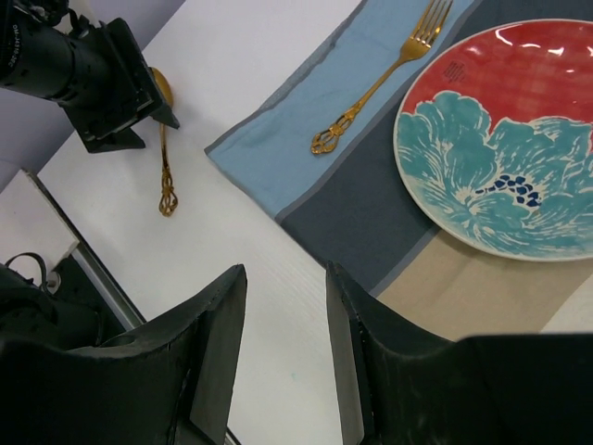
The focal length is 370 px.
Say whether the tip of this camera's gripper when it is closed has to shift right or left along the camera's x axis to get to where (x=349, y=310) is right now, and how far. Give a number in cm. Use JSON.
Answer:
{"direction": "right", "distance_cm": 1.8}

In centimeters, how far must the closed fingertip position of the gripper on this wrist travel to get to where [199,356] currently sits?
7.3

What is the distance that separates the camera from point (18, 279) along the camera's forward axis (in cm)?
31.5

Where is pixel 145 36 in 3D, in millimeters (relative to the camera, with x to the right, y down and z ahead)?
(-224, -275, 530)

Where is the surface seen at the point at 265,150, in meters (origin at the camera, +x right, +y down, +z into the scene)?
(-0.034, -0.077, 0.381)

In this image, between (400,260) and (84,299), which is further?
(84,299)

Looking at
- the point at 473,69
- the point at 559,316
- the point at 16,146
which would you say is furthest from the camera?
the point at 16,146

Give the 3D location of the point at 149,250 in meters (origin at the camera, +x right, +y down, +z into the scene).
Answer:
(-0.167, 0.029, 0.409)

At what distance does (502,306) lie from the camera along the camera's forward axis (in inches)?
10.88

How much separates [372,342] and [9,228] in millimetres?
589

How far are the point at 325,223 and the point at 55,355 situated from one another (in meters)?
0.30

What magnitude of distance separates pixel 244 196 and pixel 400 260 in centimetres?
17.5

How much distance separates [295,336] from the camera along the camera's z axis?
1.072 ft

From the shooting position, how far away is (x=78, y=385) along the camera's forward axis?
0.139 ft

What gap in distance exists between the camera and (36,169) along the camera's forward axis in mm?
540

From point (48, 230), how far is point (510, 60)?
1.813 feet

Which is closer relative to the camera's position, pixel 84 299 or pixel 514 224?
pixel 514 224

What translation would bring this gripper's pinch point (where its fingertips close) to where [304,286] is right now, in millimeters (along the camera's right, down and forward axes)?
(11, 37, 188)

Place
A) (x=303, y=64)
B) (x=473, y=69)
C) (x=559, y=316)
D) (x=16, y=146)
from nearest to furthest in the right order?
(x=559, y=316) < (x=473, y=69) < (x=303, y=64) < (x=16, y=146)

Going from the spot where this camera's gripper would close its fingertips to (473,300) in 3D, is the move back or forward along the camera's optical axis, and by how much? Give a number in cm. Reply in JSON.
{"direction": "forward", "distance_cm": 13.5}

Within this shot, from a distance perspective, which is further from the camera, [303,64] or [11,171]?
[11,171]

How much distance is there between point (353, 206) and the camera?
336 mm

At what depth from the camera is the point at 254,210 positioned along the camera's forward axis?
37.8 centimetres

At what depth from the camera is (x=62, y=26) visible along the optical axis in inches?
11.84

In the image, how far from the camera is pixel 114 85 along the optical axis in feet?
1.09

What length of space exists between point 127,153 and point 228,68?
0.17 metres

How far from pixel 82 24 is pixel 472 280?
0.39 meters
